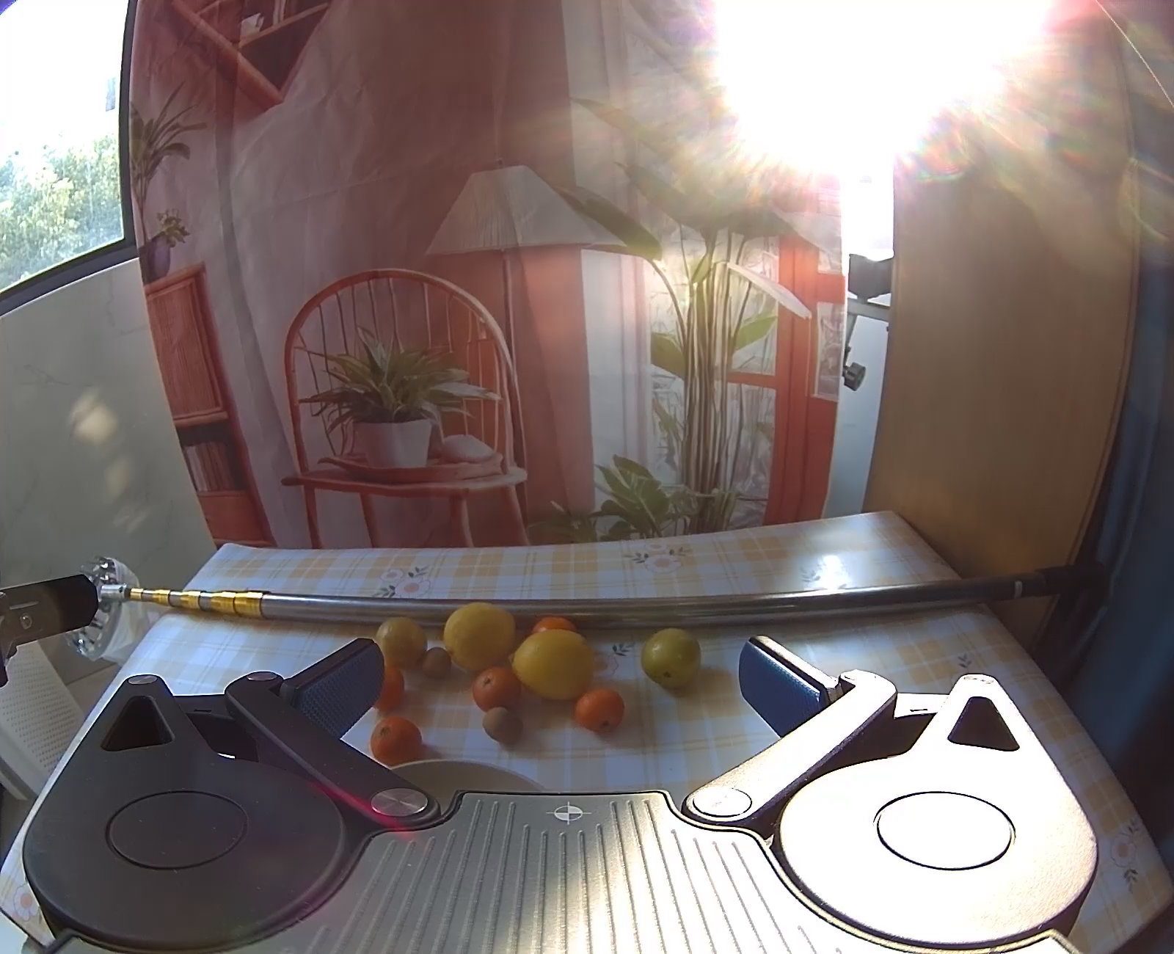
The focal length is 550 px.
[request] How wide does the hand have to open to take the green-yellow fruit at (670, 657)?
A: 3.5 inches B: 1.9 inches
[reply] B
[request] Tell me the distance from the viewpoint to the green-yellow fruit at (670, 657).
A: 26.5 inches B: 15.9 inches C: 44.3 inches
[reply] B
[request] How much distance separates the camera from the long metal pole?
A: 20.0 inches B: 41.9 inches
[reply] A
